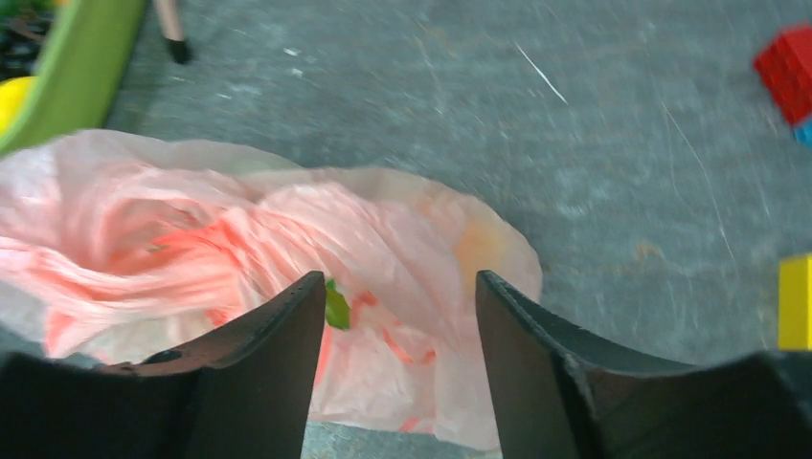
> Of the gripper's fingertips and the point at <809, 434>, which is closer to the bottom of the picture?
The point at <809, 434>.
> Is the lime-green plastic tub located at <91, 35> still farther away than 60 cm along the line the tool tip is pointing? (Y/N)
N.
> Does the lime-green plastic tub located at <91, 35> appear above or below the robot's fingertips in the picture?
Above.
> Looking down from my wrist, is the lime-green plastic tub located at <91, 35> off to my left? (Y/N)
Y.
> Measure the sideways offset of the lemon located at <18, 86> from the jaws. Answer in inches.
12.8 in to the left.
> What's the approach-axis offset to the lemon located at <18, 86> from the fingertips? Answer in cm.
Approximately 23.4 cm.
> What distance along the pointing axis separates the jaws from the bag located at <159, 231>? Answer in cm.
Approximately 3.4 cm.
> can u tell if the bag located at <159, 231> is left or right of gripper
Left.
